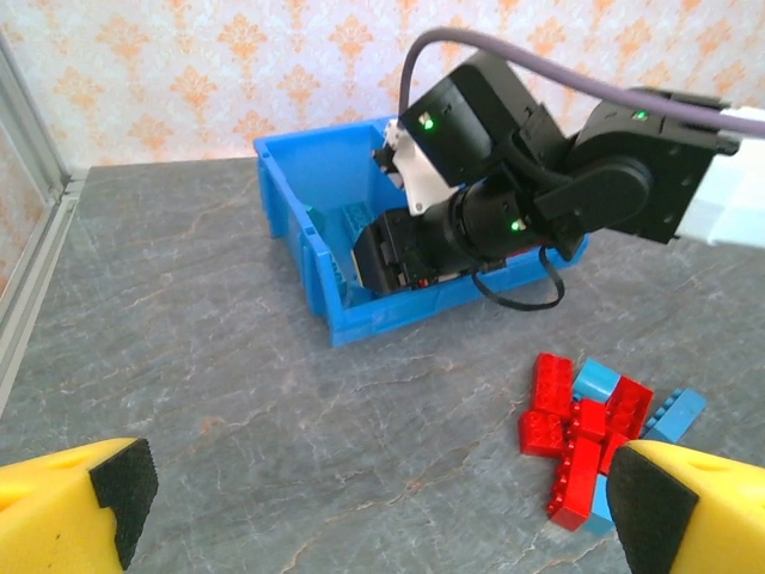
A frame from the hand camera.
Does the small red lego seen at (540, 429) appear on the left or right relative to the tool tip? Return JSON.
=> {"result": "right"}
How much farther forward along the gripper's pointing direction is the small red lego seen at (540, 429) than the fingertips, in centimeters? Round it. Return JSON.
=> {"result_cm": 24}
